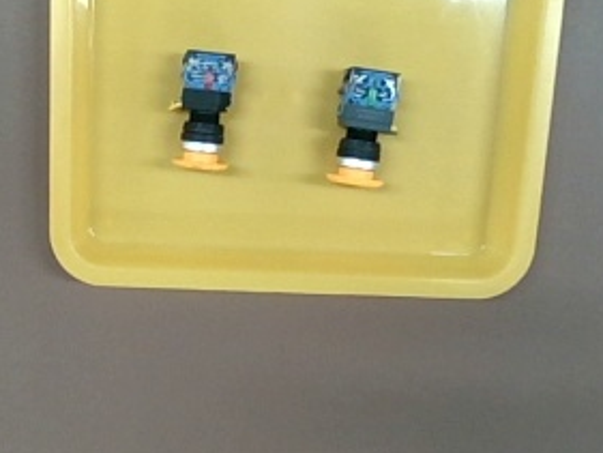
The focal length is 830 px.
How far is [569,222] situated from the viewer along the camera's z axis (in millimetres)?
623

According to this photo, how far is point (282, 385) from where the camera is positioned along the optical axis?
24.35 inches

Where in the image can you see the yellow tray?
(123,97)

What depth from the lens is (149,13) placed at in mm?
556

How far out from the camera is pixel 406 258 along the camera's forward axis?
2.008 ft

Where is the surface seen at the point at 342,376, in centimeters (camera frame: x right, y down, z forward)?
(2.9, 11.1, 62.3)

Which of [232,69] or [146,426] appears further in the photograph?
[146,426]

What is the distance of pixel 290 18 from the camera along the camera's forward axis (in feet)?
1.871

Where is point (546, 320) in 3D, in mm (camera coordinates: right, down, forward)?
(176, 69, 635)

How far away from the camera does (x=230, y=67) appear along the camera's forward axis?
0.545 meters

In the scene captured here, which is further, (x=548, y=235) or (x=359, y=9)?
(x=548, y=235)

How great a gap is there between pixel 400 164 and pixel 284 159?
0.269 ft

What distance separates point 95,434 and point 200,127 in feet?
0.804

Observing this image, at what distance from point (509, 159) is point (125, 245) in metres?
0.275

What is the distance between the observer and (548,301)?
632 mm

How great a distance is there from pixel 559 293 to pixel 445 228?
3.84 inches

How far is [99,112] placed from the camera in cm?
56.5
